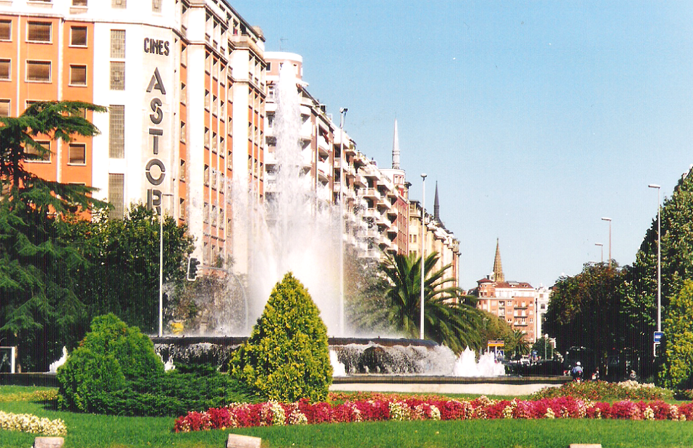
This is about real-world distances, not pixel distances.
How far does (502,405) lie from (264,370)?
16.4 ft

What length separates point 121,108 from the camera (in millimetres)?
72582

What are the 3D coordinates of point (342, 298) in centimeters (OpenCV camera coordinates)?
(-17, 368, 5500)

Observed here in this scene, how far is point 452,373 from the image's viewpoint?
3945 centimetres

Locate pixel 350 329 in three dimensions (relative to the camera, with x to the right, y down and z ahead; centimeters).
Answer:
(22, 553, 5846)

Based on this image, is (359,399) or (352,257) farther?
(352,257)

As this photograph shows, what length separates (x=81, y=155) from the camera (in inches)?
2808

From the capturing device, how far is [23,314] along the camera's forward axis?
117ft

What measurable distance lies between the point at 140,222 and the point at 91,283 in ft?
34.6

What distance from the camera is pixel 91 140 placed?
71511 mm

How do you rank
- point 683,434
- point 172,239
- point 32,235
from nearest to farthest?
point 683,434 → point 32,235 → point 172,239

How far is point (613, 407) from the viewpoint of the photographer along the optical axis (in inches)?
917

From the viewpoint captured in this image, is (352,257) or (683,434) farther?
(352,257)

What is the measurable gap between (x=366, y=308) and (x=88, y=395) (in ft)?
126

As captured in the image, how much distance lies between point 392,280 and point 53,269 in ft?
106

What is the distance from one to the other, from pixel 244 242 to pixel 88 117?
44.0 ft

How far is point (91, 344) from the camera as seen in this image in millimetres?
24775

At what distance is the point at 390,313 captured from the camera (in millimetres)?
63504

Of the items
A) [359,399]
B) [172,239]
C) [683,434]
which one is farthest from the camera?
[172,239]

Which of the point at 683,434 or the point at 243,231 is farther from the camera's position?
the point at 243,231

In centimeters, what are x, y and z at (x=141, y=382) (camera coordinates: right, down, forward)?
(-449, 347, 2443)

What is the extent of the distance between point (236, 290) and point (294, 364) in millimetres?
38622

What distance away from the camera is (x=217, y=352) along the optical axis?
34.7 metres
